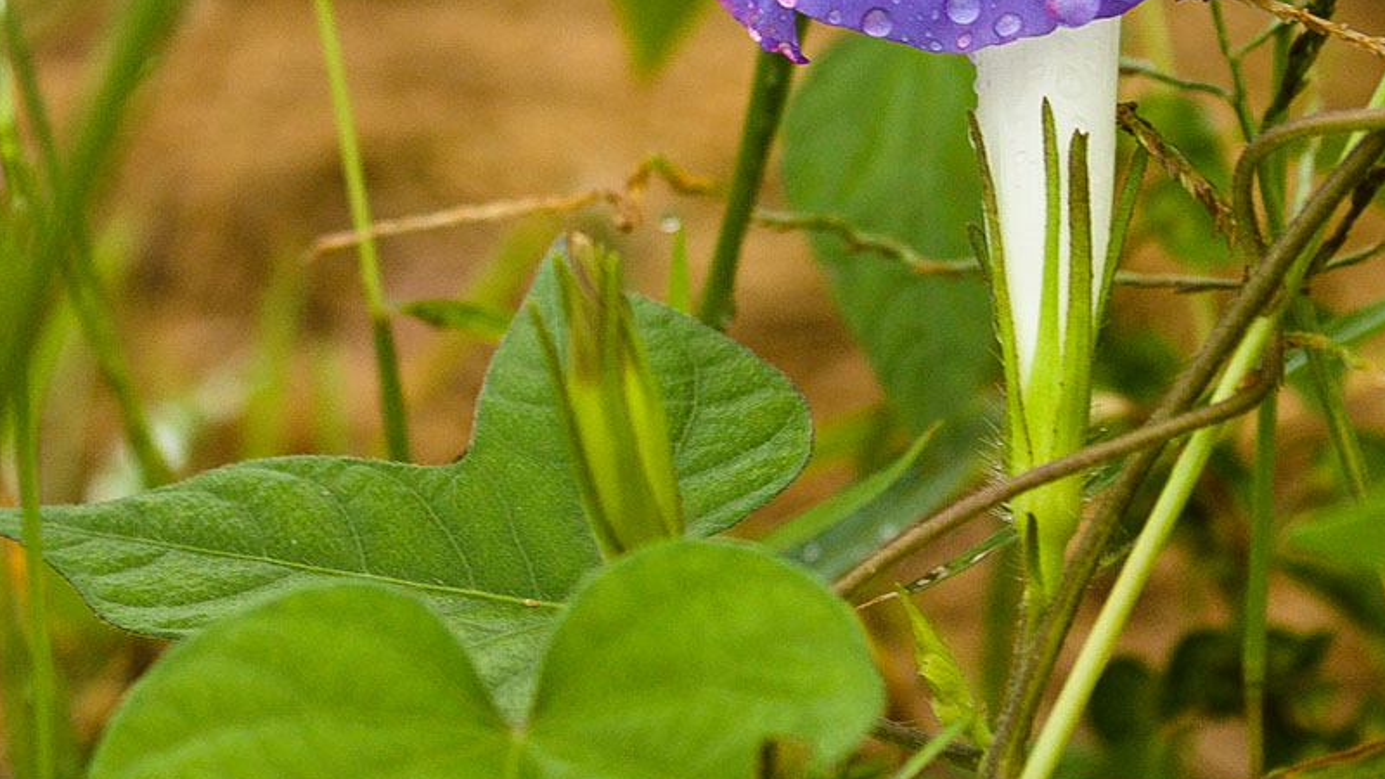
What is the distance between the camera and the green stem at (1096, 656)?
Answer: The range from the camera to the green stem at (1096, 656) is 14 cm.
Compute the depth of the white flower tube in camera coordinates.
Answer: The distance between the camera and the white flower tube comes out to 15 cm.
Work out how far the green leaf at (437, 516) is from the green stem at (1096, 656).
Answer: Going straight from the green leaf at (437, 516) to the green stem at (1096, 656) covers 4 cm.
